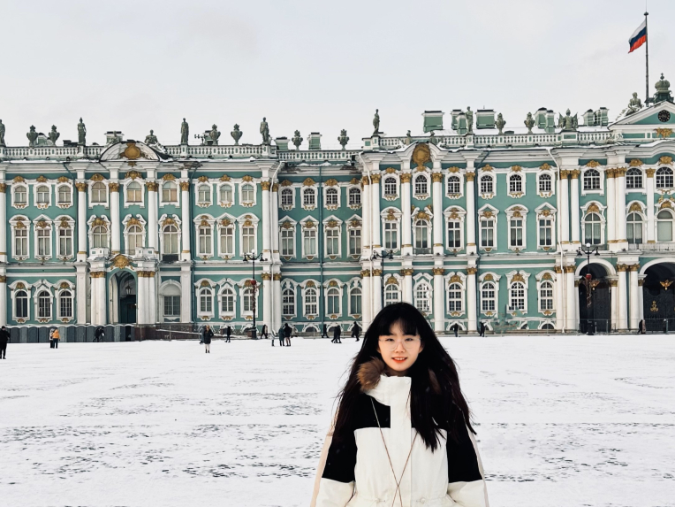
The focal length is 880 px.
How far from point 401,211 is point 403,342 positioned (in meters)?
58.6

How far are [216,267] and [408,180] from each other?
1540 cm

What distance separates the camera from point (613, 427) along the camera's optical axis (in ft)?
43.5

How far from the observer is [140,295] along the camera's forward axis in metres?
61.5

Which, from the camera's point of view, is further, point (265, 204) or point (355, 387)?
point (265, 204)

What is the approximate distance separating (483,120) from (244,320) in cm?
2367

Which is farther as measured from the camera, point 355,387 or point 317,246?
point 317,246

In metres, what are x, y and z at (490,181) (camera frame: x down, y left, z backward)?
(-5.17, -11.07, -63.62)

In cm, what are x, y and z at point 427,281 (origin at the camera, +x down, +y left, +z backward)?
(201, -639, -6275)

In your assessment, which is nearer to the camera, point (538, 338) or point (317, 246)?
point (538, 338)

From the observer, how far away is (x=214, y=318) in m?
64.2

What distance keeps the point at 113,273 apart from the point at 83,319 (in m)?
4.21

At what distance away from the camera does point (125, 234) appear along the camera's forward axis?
6339 cm

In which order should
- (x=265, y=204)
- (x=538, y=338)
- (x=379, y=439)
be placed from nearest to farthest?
(x=379, y=439) → (x=538, y=338) → (x=265, y=204)

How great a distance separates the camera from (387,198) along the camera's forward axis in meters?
63.1

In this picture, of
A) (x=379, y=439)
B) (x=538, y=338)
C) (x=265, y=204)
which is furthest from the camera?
(x=265, y=204)

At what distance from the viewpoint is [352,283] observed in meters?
65.8

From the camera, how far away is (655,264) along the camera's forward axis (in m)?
63.0

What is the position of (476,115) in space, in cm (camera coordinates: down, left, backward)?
(-1057, -1067, -6755)

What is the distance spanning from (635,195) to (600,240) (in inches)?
157

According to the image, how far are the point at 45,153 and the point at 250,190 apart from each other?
1540 cm

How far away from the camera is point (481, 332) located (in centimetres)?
5933

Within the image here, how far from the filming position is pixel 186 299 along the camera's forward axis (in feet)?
209
